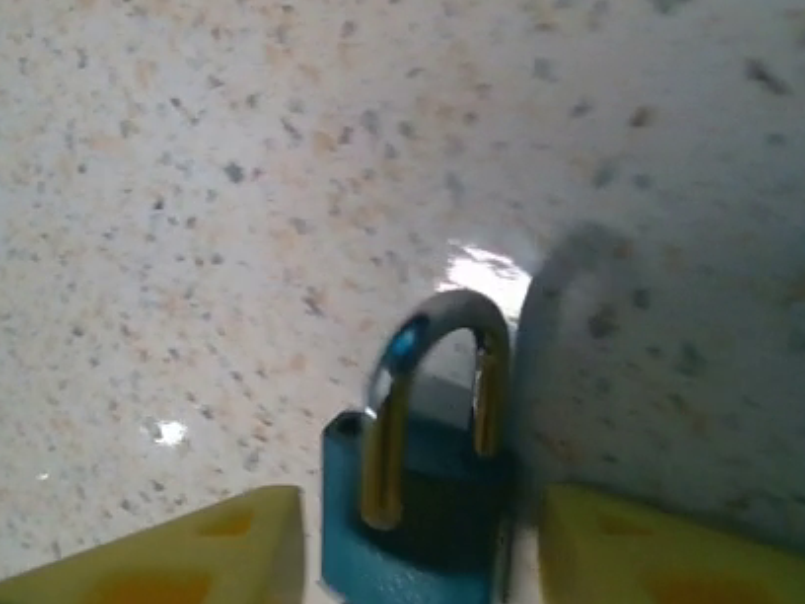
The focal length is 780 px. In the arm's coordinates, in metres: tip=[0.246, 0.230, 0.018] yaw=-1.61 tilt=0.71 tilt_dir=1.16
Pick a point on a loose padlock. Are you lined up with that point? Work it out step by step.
Loose padlock: at (419, 522)
Where the gripper would land if it went straight down: (422, 523)
Offset right in the image ≈ 0.000 m
Offset up in the image ≈ 0.001 m
Image right, in the arm's axes = (cos(yaw), sin(yaw)) = (cos(-1.61), sin(-1.61)) = (-0.039, -0.999)
Image up, in the arm's axes = (-sin(yaw), cos(yaw)) = (0.999, -0.039)
Move = offset right × image right + offset up × image up = 0.000 × (-0.039, -0.999) + 0.001 × (0.999, -0.039) = (0.001, 0.000) m
Target = tip + move = (0.246, 0.230) + (0.001, 0.000) = (0.247, 0.230) m
Length of the move = √(0.001² + 0.000²) = 0.001 m
Lined up (within 0.02 m)? 0.001 < 0.02, so yes
